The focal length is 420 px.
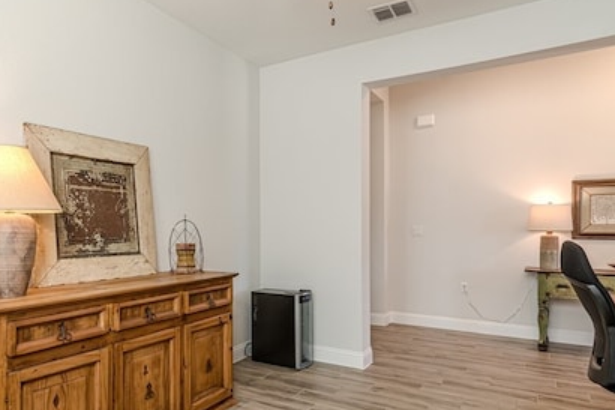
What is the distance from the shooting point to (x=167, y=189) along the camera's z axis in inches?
124

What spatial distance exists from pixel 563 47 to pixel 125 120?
3.13 meters

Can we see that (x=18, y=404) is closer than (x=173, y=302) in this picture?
Yes

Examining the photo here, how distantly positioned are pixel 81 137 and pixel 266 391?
2212mm

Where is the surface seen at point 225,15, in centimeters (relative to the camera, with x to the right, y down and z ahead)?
(-66, -146, 329)

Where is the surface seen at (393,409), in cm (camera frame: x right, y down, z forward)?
(57, 139, 288)

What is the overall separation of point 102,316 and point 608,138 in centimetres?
488

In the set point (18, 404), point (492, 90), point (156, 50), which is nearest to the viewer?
point (18, 404)

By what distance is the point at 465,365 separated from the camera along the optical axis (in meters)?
3.84

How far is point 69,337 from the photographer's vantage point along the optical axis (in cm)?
178

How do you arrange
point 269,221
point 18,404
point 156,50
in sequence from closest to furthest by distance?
point 18,404, point 156,50, point 269,221

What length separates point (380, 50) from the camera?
151 inches

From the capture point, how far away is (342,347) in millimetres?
3815

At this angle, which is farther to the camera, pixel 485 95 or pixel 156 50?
pixel 485 95

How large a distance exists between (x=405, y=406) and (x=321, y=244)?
156 centimetres

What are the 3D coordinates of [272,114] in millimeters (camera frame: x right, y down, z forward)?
(-382, -902, 4290)

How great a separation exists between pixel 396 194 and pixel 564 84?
203cm

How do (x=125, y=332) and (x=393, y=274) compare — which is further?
(x=393, y=274)

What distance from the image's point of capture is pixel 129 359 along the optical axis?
6.94 ft

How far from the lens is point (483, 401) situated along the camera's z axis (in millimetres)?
3052

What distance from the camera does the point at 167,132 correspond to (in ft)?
10.4

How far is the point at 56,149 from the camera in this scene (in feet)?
7.45

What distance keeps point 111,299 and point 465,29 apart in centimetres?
325
